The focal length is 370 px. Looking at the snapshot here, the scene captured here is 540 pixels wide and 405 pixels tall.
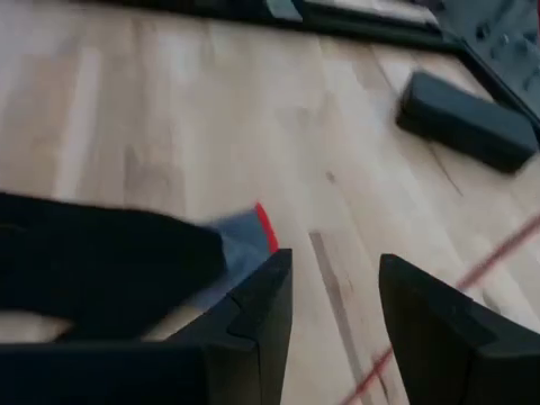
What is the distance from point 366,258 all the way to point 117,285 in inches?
6.86

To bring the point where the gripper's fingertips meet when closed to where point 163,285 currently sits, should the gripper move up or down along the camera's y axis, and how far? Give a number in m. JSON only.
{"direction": "down", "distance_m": 0.030}

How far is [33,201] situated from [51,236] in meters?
0.03

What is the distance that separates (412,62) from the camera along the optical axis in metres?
0.53

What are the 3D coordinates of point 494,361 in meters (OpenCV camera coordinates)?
(0.033, 0.024, 0.050)

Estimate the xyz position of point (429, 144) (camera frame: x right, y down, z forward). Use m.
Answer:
(0.181, -0.066, 0.398)

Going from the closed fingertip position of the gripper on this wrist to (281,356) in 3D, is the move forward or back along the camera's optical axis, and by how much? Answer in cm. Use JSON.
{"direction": "back", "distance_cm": 2.3}

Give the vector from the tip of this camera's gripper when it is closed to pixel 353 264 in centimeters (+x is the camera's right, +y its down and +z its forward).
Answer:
(4.4, 2.9, 16.6)

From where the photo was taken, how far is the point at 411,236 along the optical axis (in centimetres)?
30.3

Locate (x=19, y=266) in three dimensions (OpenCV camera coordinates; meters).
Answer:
(-0.137, 0.035, 0.213)

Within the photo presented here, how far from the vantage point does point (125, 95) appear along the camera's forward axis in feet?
1.13

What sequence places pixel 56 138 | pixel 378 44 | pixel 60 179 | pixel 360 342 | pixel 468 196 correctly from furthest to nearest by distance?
pixel 378 44 > pixel 468 196 > pixel 56 138 > pixel 60 179 > pixel 360 342

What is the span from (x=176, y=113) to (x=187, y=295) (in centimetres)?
18.7

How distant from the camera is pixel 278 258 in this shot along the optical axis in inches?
3.91

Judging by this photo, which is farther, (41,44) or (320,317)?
(41,44)

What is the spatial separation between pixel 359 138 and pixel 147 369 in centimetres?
36.7

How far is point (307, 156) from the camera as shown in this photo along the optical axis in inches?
13.46

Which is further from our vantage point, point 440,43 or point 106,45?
point 440,43

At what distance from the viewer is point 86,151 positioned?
294 mm

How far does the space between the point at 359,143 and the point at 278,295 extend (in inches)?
12.62

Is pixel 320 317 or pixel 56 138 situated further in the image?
pixel 56 138

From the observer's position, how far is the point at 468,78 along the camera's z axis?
0.54m

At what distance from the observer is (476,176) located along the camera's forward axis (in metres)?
0.38

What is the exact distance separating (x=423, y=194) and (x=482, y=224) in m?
0.06

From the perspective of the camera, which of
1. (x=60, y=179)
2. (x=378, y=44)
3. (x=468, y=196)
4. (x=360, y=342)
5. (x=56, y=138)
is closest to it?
(x=360, y=342)

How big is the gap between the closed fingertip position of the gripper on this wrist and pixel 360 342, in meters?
0.15

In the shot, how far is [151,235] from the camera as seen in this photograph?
240 millimetres
